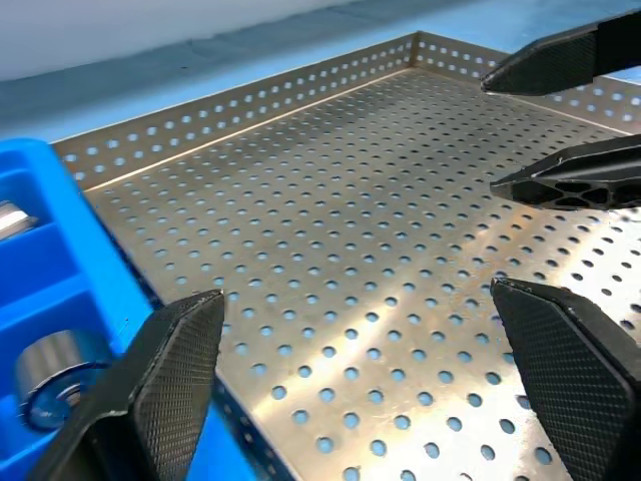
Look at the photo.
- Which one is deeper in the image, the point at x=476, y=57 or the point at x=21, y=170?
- the point at x=476, y=57
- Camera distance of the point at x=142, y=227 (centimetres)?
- about 25.8 cm
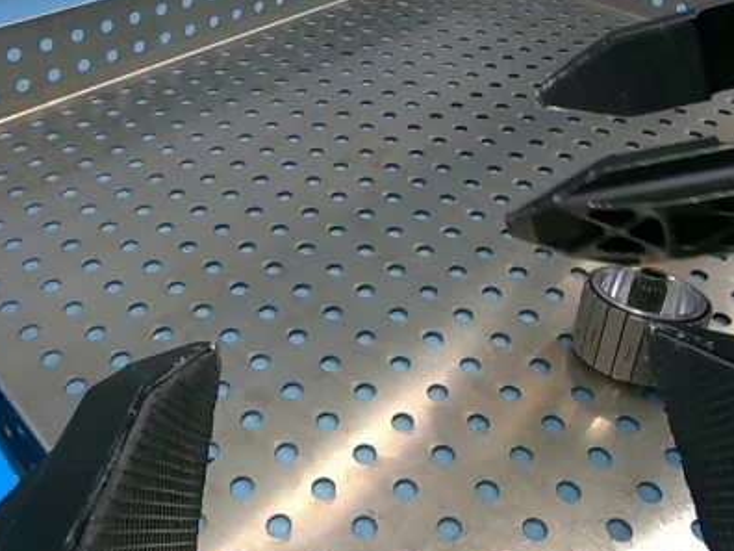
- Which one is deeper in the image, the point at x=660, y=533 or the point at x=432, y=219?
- the point at x=432, y=219
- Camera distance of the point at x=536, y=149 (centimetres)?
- about 31.3 cm
